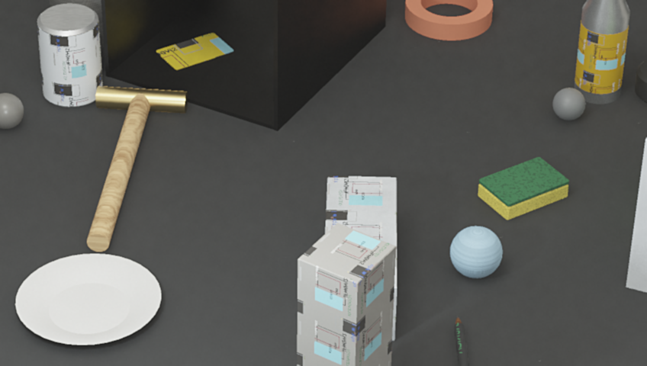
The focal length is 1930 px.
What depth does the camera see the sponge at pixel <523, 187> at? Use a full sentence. In this image, the depth of the sponge at pixel <523, 187> is roughly 221cm.
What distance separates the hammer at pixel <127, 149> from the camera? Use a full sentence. The distance between the lens and the hammer at pixel <127, 149> is 226cm.
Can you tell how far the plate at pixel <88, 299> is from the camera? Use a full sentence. The plate at pixel <88, 299> has a depth from the camera of 207cm.
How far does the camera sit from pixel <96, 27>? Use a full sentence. By my estimate, pixel <96, 27> is 234cm from the camera.
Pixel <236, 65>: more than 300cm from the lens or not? No.
